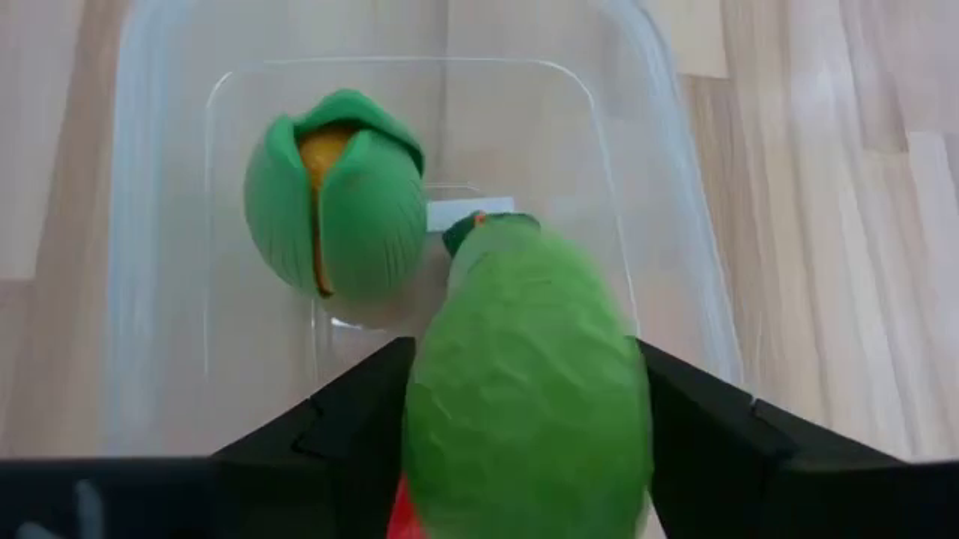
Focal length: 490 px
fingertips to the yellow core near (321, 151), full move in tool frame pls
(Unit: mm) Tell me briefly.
Looks like 42 millimetres left, 44 millimetres up and 4 millimetres forward.
